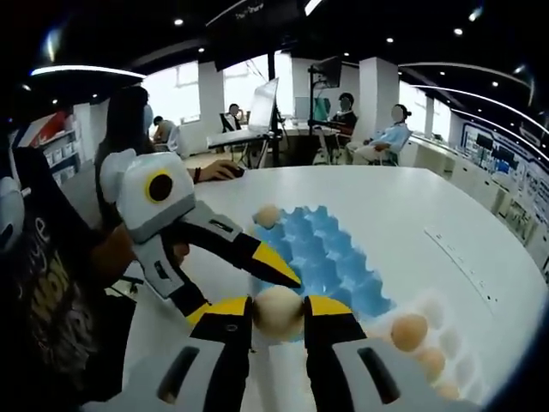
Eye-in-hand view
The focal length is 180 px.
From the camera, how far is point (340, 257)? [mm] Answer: roughly 225mm
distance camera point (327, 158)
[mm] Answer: roughly 2209mm
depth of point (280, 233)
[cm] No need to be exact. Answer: roughly 28cm
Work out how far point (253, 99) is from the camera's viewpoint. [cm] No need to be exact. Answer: roughly 86cm
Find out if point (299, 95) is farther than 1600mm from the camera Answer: yep
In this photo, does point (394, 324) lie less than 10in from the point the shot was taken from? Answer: yep
